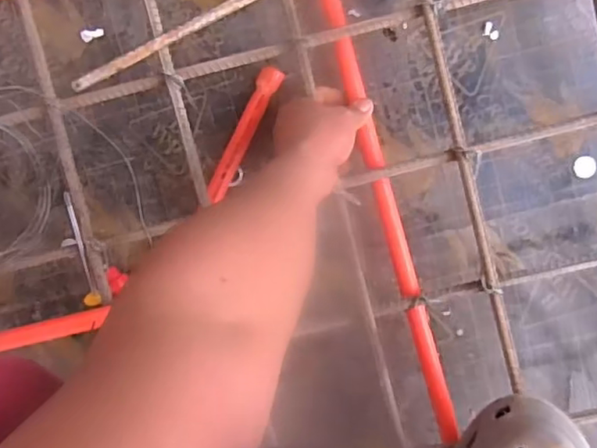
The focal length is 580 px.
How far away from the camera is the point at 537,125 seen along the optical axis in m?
0.717

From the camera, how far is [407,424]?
28.48 inches

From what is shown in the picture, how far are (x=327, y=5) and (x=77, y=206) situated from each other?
0.341 meters

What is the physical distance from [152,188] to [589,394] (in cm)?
57.0

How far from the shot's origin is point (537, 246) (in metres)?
0.742

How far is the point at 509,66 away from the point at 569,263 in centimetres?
24.0

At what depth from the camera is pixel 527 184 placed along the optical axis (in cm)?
73.7

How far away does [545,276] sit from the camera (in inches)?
29.24

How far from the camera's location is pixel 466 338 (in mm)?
728

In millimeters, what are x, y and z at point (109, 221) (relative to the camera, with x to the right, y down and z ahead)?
(-227, -4, 670)

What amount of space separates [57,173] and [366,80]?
1.182 feet

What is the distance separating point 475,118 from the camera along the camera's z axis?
72.9 cm

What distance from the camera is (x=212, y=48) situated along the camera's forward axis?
0.646 metres

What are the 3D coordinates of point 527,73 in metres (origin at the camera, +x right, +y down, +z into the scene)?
(0.261, -0.179, 0.722)

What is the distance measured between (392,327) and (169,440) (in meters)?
0.515

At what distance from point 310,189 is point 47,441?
1.019ft

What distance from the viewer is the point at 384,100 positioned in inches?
26.55

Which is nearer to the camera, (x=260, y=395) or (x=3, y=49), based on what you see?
(x=260, y=395)

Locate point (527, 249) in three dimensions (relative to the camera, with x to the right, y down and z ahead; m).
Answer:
(0.265, 0.027, 0.747)
